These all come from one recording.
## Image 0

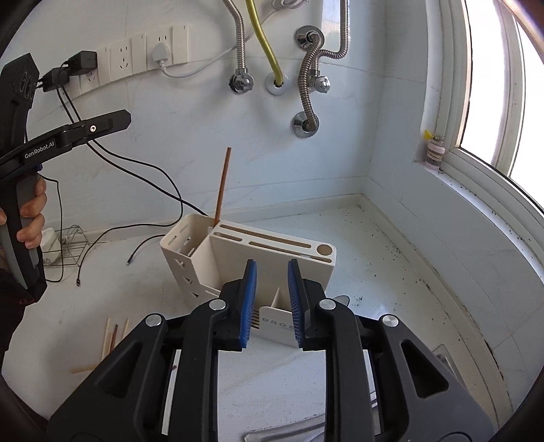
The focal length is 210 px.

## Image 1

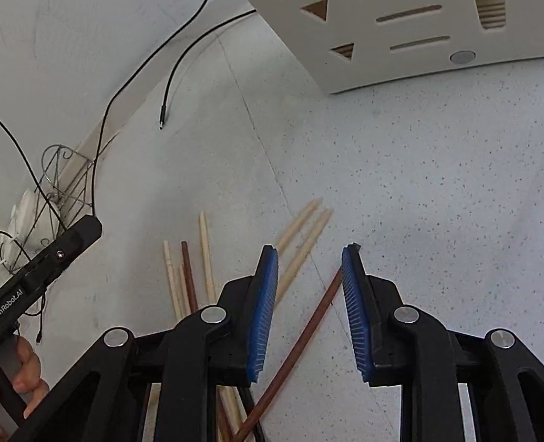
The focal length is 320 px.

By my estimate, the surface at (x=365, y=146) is 19.7 cm from the camera.
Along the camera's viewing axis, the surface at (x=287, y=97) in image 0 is 39.8 cm out.
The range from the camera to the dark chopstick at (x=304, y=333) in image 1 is 18.5 cm.
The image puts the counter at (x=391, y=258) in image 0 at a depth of 43.6 cm.
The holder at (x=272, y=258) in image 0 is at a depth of 24.2 cm.
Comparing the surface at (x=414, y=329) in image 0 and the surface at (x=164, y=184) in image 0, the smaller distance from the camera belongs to the surface at (x=414, y=329) in image 0.
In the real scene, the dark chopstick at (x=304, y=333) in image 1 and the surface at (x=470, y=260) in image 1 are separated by 10.2 cm, point to point.
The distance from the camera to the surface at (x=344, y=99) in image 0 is 42.1 cm.
